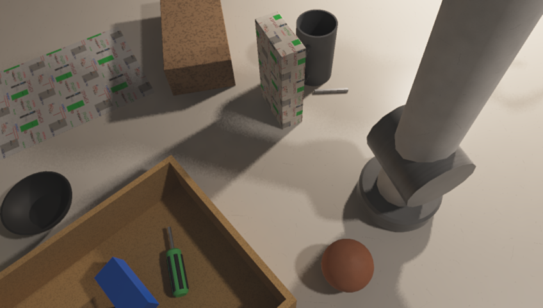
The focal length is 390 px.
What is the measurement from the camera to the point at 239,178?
60.7 cm

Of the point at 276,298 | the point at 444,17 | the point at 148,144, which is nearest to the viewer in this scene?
the point at 444,17

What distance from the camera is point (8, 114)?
0.692 metres

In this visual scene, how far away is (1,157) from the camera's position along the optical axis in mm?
644

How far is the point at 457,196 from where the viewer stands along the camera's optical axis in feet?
1.897

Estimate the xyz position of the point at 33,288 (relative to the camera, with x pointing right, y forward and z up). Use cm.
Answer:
(-31.9, 51.8, -18.0)

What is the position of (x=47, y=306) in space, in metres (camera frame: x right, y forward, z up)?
(-0.299, 0.514, -0.202)

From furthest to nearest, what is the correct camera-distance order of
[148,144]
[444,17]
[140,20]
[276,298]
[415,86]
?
[140,20] > [148,144] > [276,298] > [415,86] > [444,17]

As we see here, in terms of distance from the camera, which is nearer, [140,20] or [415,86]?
[415,86]

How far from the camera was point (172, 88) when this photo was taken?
0.683 metres

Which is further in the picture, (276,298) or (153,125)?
(153,125)

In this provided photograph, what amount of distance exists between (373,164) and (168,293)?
34.0 cm

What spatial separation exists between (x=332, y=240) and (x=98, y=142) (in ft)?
1.373

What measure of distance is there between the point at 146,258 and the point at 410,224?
369 mm

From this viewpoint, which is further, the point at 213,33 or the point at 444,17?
the point at 213,33

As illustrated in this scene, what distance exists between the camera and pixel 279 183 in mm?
600

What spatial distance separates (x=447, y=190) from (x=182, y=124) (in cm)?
42.6

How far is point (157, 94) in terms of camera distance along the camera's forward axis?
2.309ft

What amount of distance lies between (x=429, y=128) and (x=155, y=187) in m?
0.376

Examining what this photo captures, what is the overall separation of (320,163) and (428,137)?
0.239 m

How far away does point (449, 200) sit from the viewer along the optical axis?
0.575 meters

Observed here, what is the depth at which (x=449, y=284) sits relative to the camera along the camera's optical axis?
51.3 cm

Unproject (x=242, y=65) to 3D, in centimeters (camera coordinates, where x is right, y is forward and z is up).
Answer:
(-5.5, 73.3, 16.7)
